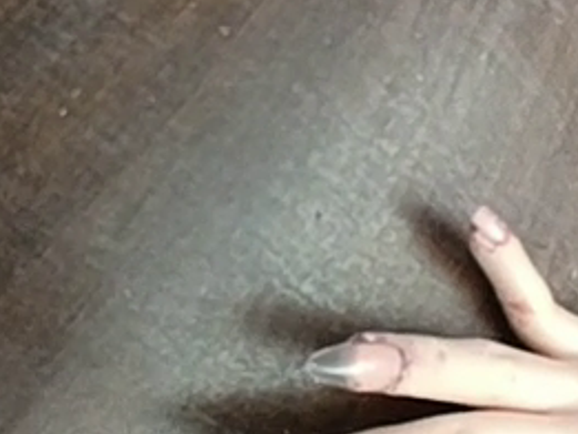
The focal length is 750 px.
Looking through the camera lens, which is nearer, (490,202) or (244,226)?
(244,226)

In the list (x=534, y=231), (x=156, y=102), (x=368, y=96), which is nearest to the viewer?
(x=156, y=102)

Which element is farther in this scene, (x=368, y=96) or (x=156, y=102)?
(x=368, y=96)

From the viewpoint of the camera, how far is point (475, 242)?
0.174 metres

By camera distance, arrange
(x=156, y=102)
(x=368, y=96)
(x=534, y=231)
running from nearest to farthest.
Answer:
1. (x=156, y=102)
2. (x=368, y=96)
3. (x=534, y=231)

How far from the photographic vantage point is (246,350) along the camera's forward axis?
0.161 meters

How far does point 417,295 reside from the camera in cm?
18.3

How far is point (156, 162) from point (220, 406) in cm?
5.5

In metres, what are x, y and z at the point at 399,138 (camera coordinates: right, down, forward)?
(0.027, -0.019, 0.177)

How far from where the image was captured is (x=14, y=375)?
13.7cm

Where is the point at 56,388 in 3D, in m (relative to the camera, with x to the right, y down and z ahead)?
(-0.046, 0.035, 0.142)

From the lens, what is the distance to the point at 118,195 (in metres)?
0.146

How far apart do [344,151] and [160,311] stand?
0.055m

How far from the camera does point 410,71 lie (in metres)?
0.178

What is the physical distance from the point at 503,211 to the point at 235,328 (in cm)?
8.1

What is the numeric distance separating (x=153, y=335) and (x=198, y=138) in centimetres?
4.2

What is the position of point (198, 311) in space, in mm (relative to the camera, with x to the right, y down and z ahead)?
(-19, 20, 155)

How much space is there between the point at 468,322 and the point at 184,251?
81 millimetres

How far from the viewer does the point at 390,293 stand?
179 millimetres

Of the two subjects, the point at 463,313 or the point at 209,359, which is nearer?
the point at 209,359

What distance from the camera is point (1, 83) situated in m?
0.133

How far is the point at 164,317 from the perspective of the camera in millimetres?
152
